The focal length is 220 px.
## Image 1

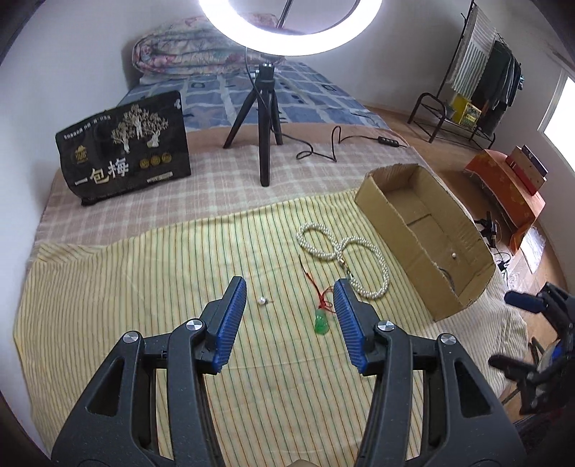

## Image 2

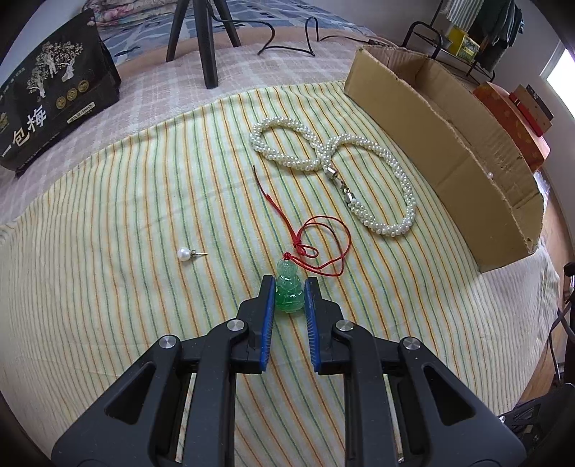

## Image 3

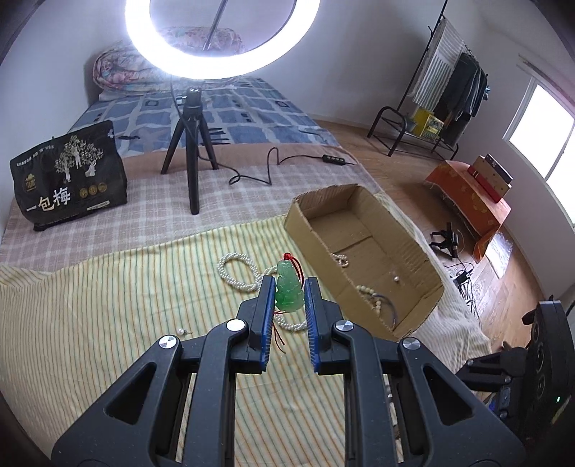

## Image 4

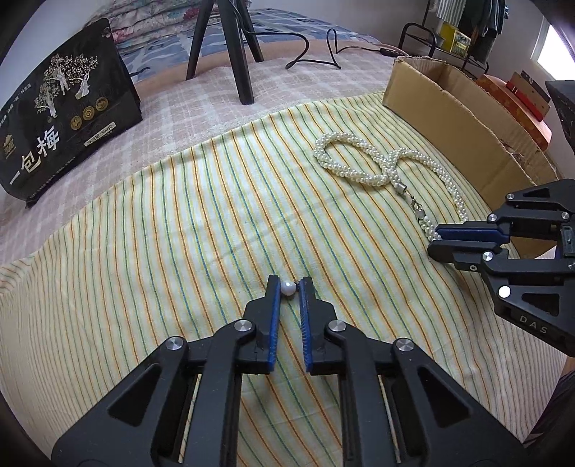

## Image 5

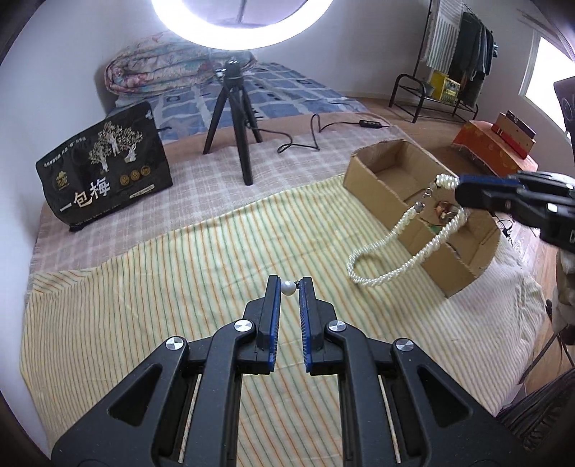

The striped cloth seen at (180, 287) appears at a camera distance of 8.9 inches.
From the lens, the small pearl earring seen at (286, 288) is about 4.8 inches away.
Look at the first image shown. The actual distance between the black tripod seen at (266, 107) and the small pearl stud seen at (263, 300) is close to 11.0 inches.
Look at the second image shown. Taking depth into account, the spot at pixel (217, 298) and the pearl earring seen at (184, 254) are 1.3 inches apart.
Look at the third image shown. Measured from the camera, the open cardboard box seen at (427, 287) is 12.9 inches away.
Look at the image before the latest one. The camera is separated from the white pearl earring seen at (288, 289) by 4.6 inches.
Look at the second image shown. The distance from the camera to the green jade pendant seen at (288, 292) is 4.6 inches.
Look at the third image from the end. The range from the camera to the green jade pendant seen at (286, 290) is 4.6 inches.
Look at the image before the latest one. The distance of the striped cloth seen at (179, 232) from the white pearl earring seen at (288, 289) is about 3.1 inches.
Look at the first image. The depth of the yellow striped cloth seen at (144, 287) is 8.7 inches.
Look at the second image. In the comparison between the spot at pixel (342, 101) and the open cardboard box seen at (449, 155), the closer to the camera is the open cardboard box seen at (449, 155).
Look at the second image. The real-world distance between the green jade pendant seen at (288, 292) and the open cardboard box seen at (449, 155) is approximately 6.4 inches.
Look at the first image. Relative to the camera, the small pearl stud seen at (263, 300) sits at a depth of 9.5 inches.
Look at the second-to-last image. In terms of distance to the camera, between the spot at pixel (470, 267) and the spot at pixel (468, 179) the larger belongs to the spot at pixel (468, 179).
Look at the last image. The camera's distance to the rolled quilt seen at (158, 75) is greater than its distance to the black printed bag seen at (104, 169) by 16.6 inches.
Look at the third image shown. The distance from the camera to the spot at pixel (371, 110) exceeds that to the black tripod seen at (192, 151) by 62.4 inches.
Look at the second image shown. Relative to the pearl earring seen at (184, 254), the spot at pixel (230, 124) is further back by 1.9 inches.
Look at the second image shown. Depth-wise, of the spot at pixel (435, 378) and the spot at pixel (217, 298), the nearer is the spot at pixel (435, 378).
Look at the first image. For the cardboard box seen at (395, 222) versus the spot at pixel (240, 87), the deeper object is the spot at pixel (240, 87).
